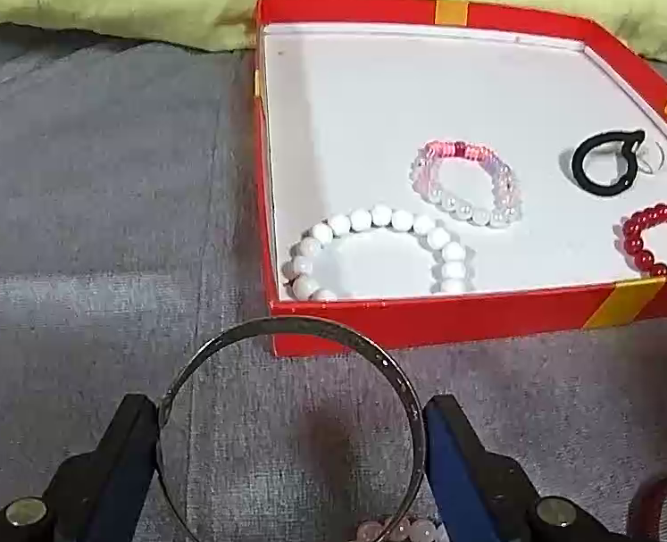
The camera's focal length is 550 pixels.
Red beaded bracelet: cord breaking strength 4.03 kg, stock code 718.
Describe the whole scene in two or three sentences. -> A gripper holds a thin metal hoop above a grey fabric surface. Beyond it is a shallow red box with a white interior and yellow bands, holding several beaded bracelets and a black loop. Part of another beaded item shows at the bottom edge, and yellow-green fabric runs along the top.
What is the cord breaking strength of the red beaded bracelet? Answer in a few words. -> 4.03 kg
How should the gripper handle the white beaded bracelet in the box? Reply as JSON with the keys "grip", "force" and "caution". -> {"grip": "pinch a few beads on one side of the loop", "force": "gentle", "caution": "lift slowly so it does not snag on the box edge or strain the string"}
In terms of depth, which comes first from the camera: point (216, 537) or point (75, 291)? Return JSON. -> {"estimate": "point (216, 537)"}
Looking at this photo, what's the depth of the red box lid located at (507, 318) in inches? Return JSON. -> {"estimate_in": 7.4}
I'm wondering how far point (243, 397) is from the red box lid located at (507, 318). [inches] Return JSON. -> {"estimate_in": 3.8}
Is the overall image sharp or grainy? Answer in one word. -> Grainy
